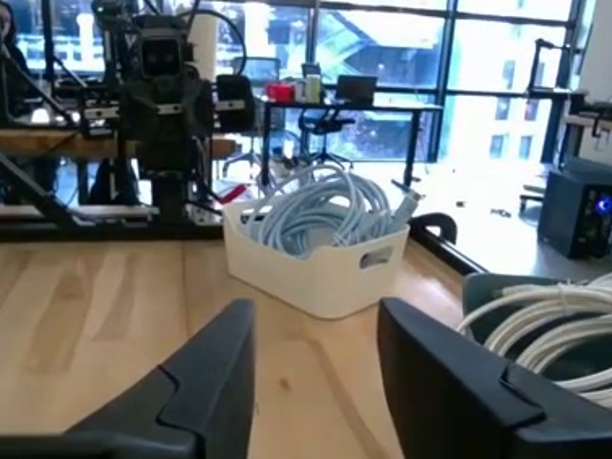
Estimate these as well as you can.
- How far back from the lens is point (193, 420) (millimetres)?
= 59
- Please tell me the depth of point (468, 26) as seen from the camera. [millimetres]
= 4411
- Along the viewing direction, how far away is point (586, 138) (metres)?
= 3.687
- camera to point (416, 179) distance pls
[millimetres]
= 4540
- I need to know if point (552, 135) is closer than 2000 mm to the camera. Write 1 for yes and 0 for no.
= 0
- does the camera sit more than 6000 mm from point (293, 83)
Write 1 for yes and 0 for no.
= 0
